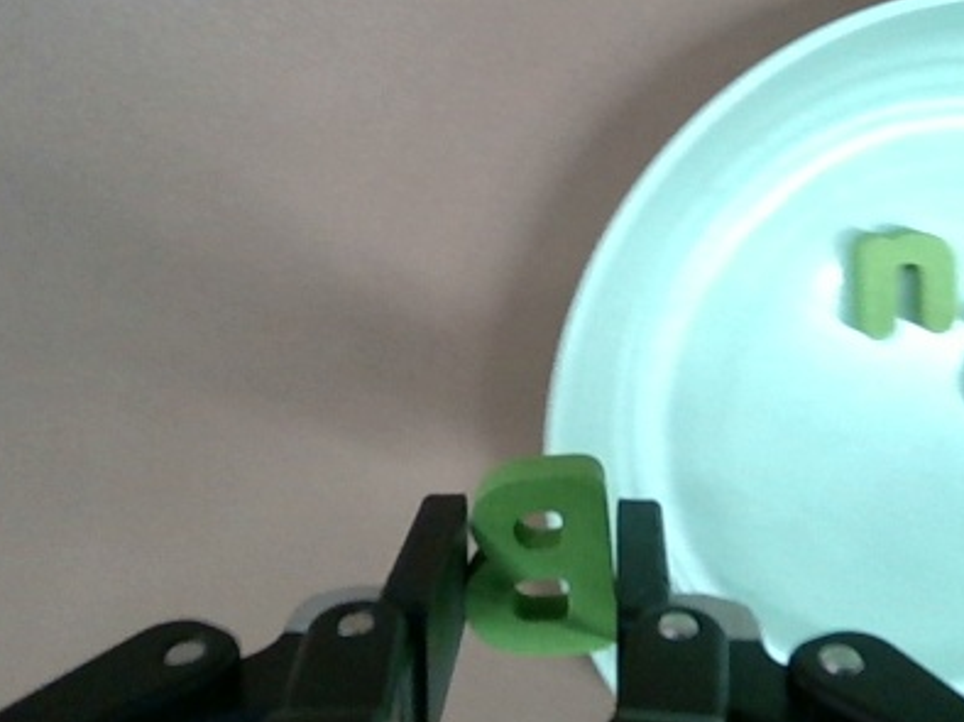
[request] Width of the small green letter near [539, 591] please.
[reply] Approx. 2.0 cm.
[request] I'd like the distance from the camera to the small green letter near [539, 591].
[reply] Approx. 14.7 cm.
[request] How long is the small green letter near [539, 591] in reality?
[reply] Approx. 3.0 cm.
